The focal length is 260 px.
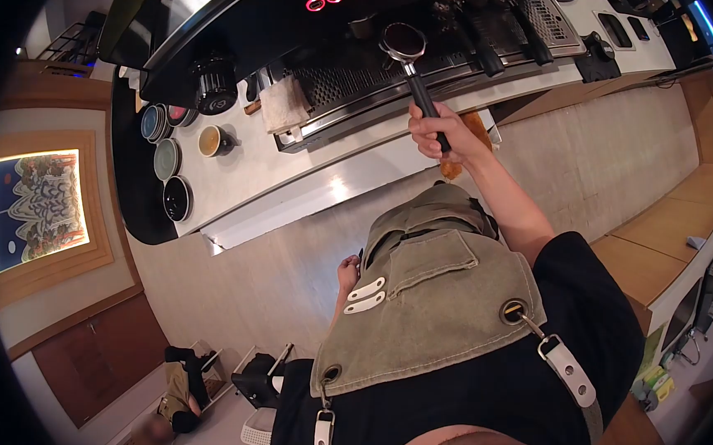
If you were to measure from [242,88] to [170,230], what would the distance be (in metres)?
0.56

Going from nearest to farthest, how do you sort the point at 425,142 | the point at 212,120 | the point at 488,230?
the point at 425,142, the point at 488,230, the point at 212,120

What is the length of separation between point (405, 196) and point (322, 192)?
0.82m

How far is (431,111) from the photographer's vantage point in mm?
352

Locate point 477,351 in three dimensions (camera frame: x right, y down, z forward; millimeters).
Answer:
(99, 109, 175)

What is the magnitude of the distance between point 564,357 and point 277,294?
5.854ft

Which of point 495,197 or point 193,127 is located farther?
point 193,127

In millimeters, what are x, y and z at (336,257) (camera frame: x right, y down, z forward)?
(-123, 219, 1565)

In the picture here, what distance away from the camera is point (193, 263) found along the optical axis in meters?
1.87

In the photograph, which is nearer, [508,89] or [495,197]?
[495,197]

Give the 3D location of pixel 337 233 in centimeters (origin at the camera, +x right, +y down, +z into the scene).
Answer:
(-11.7, 6.7, 154.2)

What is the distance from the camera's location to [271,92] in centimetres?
41.4

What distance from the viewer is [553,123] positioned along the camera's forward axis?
114.2 centimetres

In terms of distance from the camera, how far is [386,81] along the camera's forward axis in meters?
0.39

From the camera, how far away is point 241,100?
57.6 cm

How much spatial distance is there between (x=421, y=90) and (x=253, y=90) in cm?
44.4

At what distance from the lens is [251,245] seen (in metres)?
1.69

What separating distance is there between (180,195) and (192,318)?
6.580 feet

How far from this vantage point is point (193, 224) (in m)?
0.70

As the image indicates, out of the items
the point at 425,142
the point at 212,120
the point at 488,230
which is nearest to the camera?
the point at 425,142

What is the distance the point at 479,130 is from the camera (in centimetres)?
55.1

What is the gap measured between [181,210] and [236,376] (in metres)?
1.40
